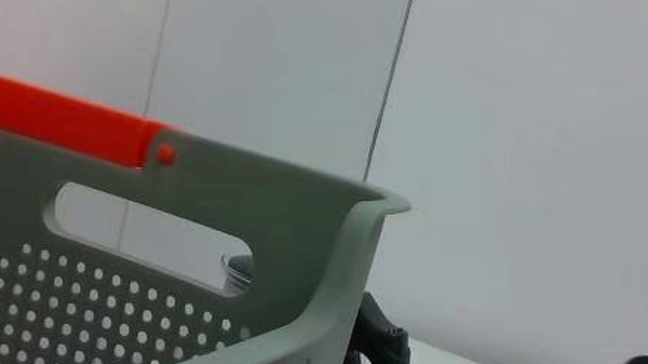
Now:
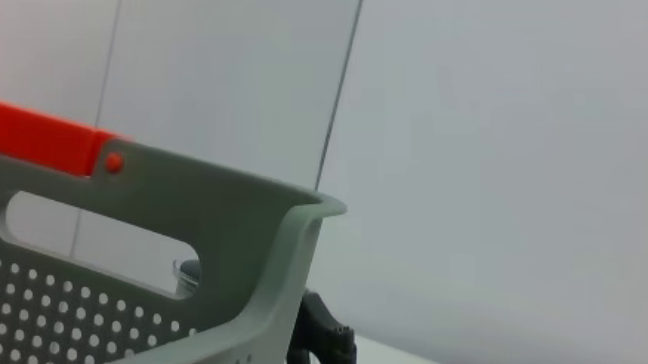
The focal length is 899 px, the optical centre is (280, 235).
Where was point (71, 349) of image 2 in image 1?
[119, 346]
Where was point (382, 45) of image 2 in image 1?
[436, 38]
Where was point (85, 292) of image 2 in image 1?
[133, 287]
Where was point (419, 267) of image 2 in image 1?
[469, 267]
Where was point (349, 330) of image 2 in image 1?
[403, 332]
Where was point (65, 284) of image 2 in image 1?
[114, 279]
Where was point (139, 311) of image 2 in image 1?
[189, 308]
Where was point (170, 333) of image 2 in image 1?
[221, 332]
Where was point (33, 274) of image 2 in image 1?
[81, 267]
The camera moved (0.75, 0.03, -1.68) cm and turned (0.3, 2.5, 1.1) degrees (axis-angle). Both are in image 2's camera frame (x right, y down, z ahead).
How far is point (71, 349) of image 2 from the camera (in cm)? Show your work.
In image 1: (119, 346)
Lens distortion: small
Corrected for the turn = (119, 346) rotated by (-0.3, -2.5, -1.1) degrees = (80, 355)
Shift in x = 80 - 71 = 9 px, too small to triangulate
Depth ≈ 42.6 cm
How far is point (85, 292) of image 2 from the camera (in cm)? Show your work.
In image 1: (133, 287)
Lens distortion: small
Corrected for the turn = (133, 287) rotated by (-0.3, -2.5, -1.1) degrees = (93, 295)
Shift in x = 93 - 85 = 8 px, too small to triangulate
Depth ≈ 42.3 cm
